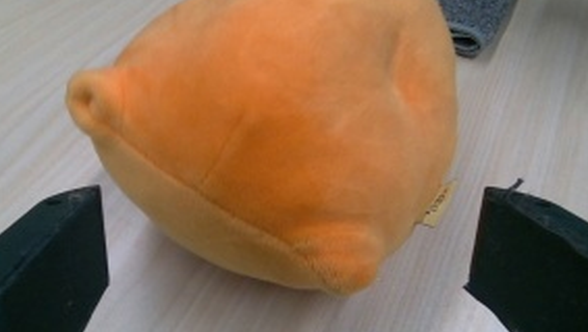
Operator: Tell me: point (532, 239) or point (3, 328), which is nearer the camera?
Robot: Point (3, 328)
Operator: How far does the camera sit from the plush toy seen at (279, 115)?
Robot: 0.122 metres
Operator: what's the real distance point (287, 301) to the plush toy seen at (279, 115)
Robot: 0.094 metres
Operator: Farther one, point (549, 113) or point (287, 301)?
Robot: Point (549, 113)
Operator: Which lies at the greater depth: point (366, 303) or point (223, 171)?
Robot: Point (366, 303)
Operator: What's the distance from my viewpoint to point (129, 243)?
Robot: 0.194 metres
